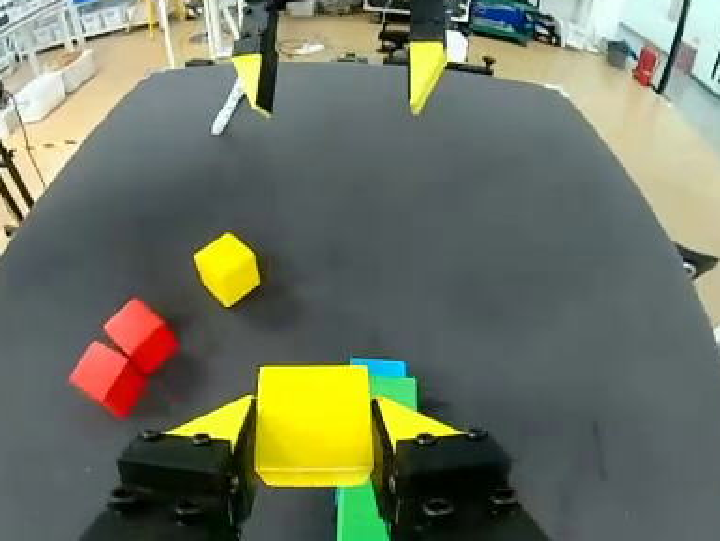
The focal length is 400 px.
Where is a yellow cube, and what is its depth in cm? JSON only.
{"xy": [227, 263], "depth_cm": 24.7}
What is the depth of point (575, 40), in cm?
327.3
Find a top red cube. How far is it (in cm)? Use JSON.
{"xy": [135, 328], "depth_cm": 21.3}
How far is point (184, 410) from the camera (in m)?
0.209
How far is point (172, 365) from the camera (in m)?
0.229
